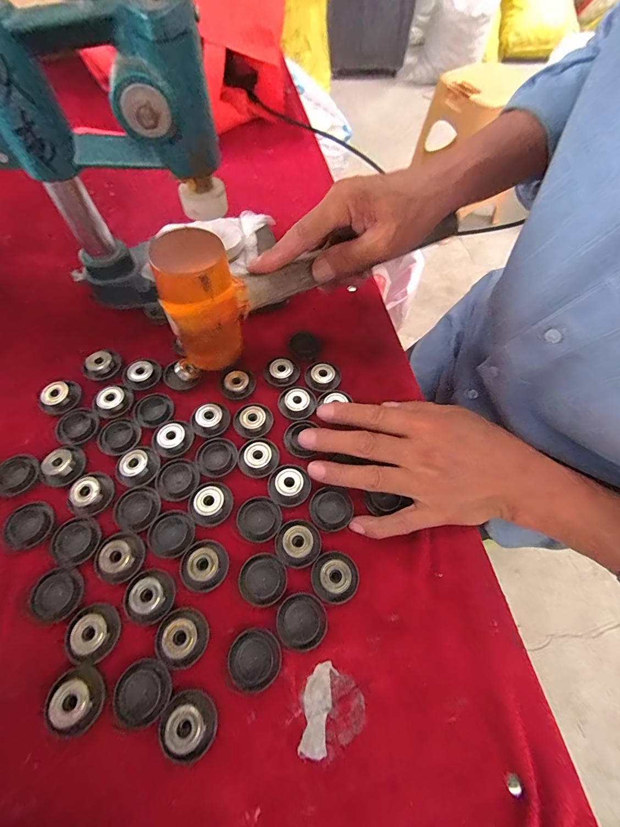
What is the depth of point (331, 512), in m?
0.265
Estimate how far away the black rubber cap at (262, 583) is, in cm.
24.3
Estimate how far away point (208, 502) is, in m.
0.264
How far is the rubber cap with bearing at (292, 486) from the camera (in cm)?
27.5
